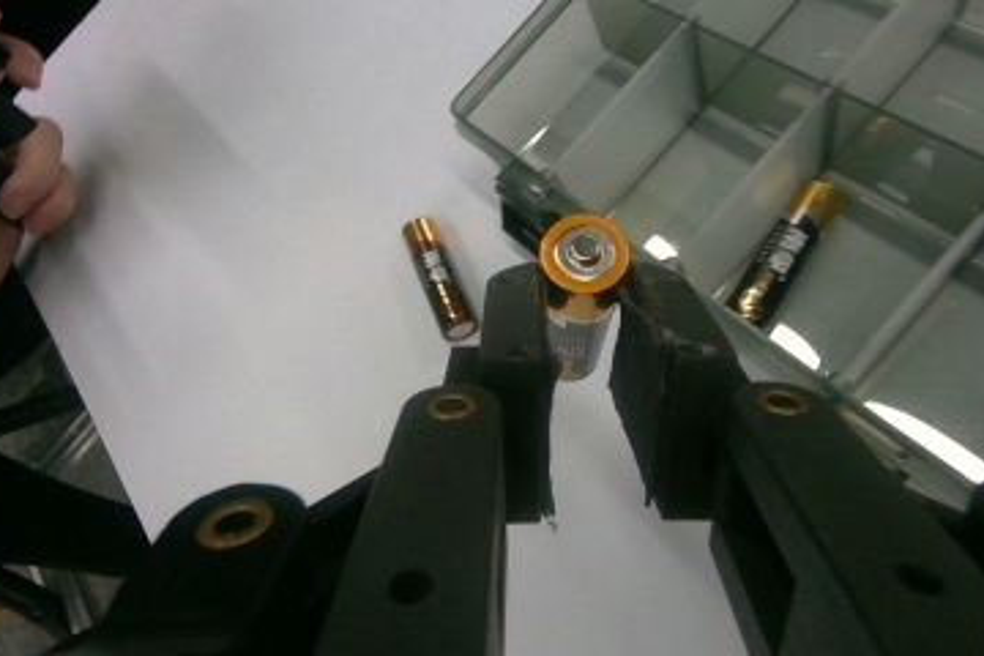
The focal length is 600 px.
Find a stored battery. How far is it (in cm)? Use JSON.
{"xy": [783, 255], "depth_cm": 17.3}
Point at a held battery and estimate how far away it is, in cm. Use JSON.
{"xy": [580, 293], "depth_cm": 10.2}
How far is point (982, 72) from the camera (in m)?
0.179
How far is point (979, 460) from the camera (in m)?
0.151
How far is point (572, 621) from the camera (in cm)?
17.3
